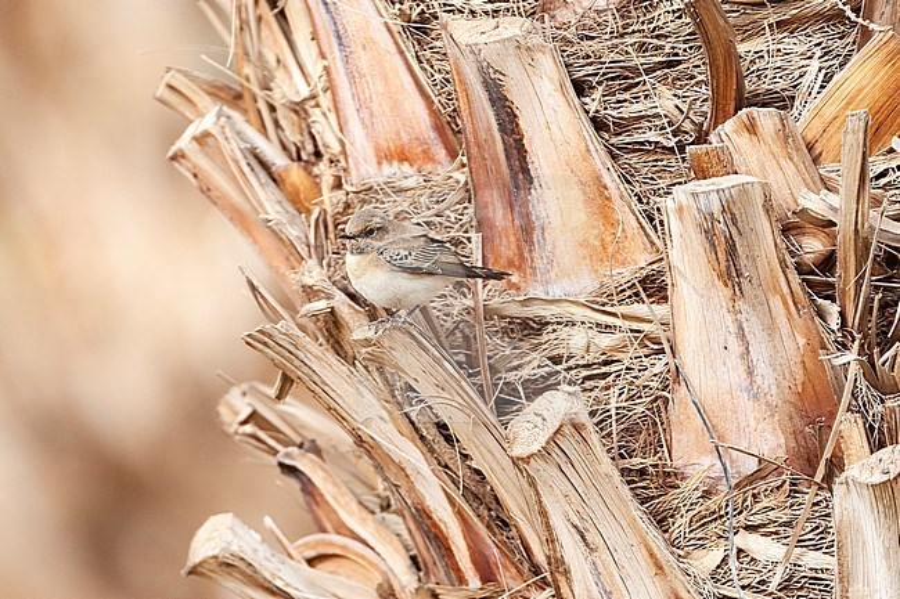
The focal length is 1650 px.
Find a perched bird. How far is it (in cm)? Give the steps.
Location: (402, 262)
Opposite edges: (338, 235), (507, 275)
Size in the image = sqrt((507 - 338)**2 + (275 - 235)**2) = 174 px
Physical size ~ 14.0 cm
Distance = focal length * physical size / size in the image = 1650 * 14.0 / 174 = 132.8 cm
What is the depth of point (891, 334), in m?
1.25
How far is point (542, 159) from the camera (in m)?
1.31
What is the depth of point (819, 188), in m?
1.27
